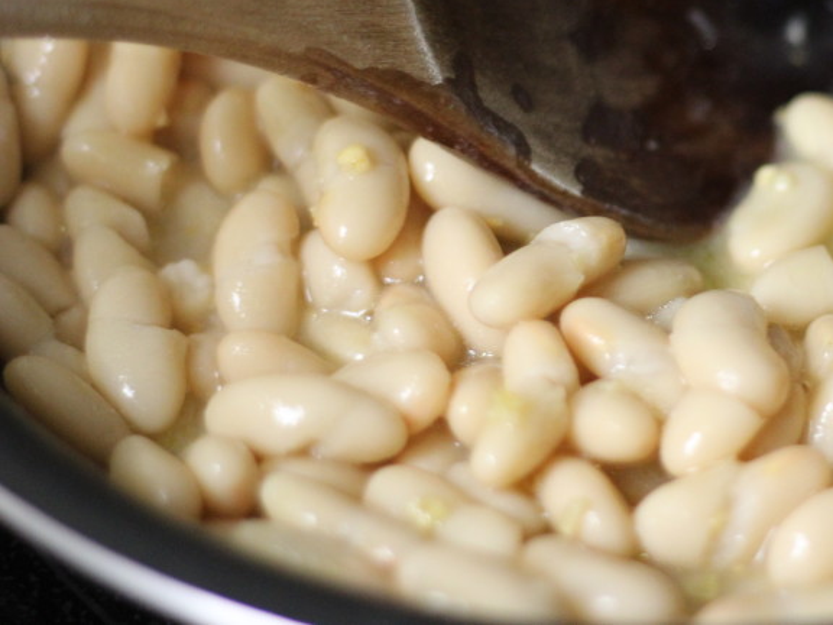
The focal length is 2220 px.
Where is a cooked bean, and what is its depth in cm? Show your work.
Pixel: (307, 418)
Edges: (206, 404), (405, 431)
Span in the image = √((405 − 206)² + (431 − 404)²) = 201 px
Actual span ≈ 1.8 cm
Depth = focal length × actual span ÷ span in the image = 2220 × 1.8 ÷ 201 = 19.9 cm
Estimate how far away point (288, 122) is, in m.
0.228
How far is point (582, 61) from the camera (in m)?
0.229
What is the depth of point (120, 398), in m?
0.203
